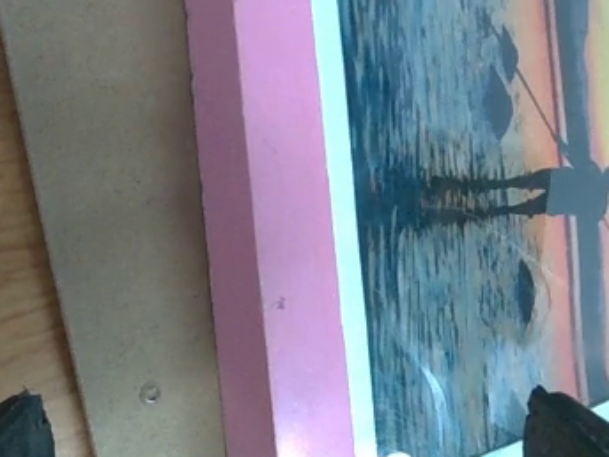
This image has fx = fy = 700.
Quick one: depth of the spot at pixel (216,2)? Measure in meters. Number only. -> 0.142
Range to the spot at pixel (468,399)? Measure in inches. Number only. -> 8.0
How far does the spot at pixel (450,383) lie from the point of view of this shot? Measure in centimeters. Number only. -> 20.0
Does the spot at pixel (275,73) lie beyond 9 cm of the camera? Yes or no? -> yes
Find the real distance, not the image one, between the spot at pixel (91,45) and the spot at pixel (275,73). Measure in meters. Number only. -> 0.038
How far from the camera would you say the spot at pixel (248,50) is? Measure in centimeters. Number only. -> 14.1
